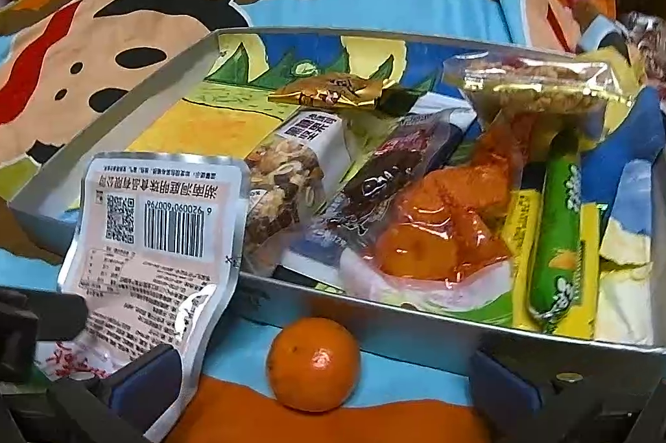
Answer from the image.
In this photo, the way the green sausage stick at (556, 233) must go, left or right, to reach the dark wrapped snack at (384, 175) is left.
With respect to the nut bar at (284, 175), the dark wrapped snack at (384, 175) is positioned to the right in the frame.
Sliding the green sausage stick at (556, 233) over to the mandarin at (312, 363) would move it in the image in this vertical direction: down.
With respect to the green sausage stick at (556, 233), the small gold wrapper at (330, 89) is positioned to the left in the frame.
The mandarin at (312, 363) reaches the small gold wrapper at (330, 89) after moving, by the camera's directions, 0.01 m right, 0.13 m up and 0.11 m forward.
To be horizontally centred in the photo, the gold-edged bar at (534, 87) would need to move left.
